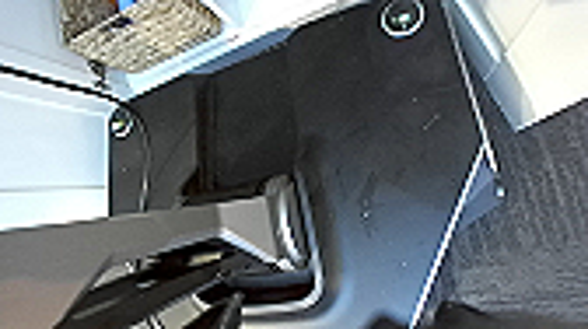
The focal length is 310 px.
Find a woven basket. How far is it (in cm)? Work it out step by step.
Position in the image: (145, 33)
Endpoints: (64, 36), (211, 36)
Span in pixels = 211 - 64 = 147 px
Real span ≈ 34.8 cm
Depth = focal length · real span / span in pixels = 310 · 34.8 / 147 = 73.4 cm
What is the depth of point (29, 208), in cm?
58.7
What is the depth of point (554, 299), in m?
0.558
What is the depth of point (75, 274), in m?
0.173
